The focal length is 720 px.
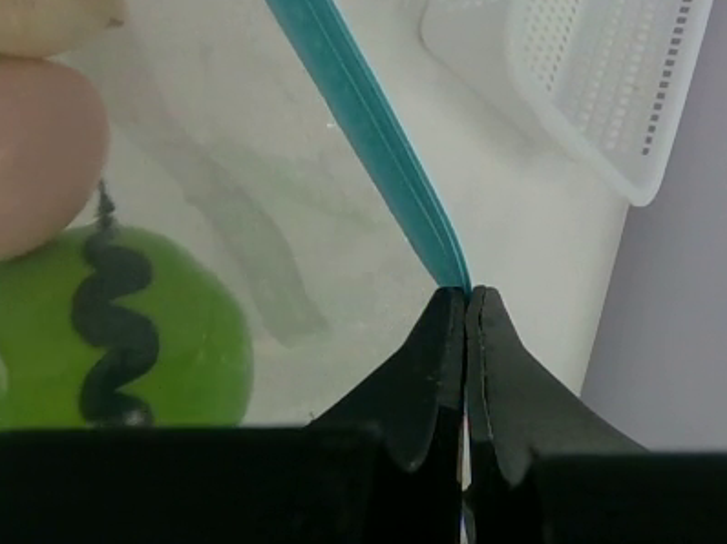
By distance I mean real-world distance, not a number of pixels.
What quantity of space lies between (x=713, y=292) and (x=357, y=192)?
563 mm

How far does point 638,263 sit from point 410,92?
442 mm

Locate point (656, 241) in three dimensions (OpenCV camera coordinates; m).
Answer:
(0.336, -0.034, 0.783)

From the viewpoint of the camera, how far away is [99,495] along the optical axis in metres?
0.035

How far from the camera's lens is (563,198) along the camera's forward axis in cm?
65.9

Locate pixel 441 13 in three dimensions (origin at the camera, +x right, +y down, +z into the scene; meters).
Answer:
(0.049, -0.166, 0.444)

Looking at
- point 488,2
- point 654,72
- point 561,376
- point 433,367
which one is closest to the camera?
point 433,367

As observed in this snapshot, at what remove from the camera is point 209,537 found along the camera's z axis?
0.110 feet

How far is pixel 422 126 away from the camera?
49.3 centimetres

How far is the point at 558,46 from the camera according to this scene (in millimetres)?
592

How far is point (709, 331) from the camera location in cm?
72.9

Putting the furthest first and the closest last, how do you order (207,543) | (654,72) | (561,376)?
1. (561,376)
2. (654,72)
3. (207,543)

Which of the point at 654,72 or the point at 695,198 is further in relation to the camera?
the point at 695,198

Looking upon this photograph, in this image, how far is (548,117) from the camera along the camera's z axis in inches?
16.50

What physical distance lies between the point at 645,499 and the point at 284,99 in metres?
0.268

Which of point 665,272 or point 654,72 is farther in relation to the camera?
point 665,272

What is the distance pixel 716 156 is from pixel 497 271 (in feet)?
1.141

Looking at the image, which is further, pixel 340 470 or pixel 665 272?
pixel 665 272

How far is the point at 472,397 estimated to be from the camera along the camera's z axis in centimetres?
9.0

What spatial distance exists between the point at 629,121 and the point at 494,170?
0.129 m

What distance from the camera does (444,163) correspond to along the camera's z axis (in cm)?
51.8

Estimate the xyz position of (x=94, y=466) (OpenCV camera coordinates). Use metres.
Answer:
(-0.013, 0.009, 0.037)

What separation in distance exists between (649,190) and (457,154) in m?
0.163
